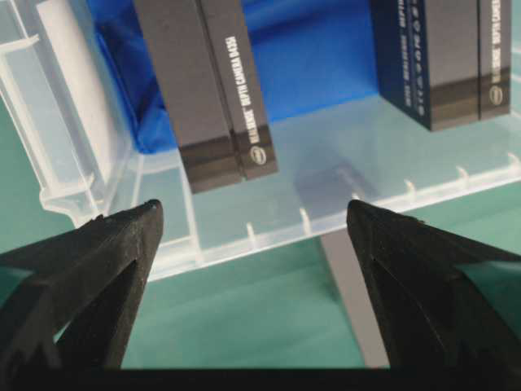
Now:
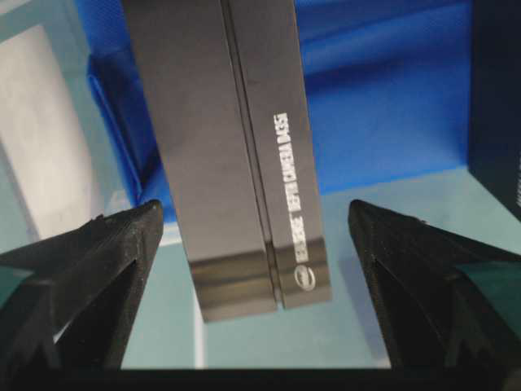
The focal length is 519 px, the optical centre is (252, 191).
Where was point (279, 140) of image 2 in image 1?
[231, 55]
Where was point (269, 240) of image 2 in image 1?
[231, 128]
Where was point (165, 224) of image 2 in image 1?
[157, 153]
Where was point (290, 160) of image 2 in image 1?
[240, 69]
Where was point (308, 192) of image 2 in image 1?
[254, 91]
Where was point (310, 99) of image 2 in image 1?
[257, 47]
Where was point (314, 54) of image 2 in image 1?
[256, 13]
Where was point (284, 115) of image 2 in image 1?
[233, 37]
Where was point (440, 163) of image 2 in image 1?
[358, 90]
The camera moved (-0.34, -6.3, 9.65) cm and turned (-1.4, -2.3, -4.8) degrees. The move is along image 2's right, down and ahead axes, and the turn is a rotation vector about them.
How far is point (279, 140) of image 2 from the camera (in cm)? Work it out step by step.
Same point in image 1: (231, 55)
Lens distortion: small
With the camera's turn undone = (231, 55) rotated by (1.4, 2.3, 4.8) degrees = (264, 41)
Disparity in y = 41 - 140 = -99 px
Pixels from centre = 41 - 191 = -150 px
Depth = (focal length · move down - pixels from centre · move ahead) / disparity = (519 · (-6.3) - (-150) · 9.65) / (-99) = (-3269.7 - (-1447.5)) / (-99) = -1822.2 / (-99) = 18.4 cm
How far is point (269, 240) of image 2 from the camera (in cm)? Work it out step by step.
Same point in image 1: (231, 128)
Lens distortion: small
With the camera's turn undone = (231, 128) rotated by (1.4, 2.3, 4.8) degrees = (258, 114)
Disparity in y = 114 - 240 = -126 px
Pixels from centre = 114 - 191 = -77 px
Depth = (focal length · move down - pixels from centre · move ahead) / disparity = (519 · (-6.3) - (-77) · 9.65) / (-126) = (-3269.7 - (-743.05)) / (-126) = -2526.65 / (-126) = 20.1 cm
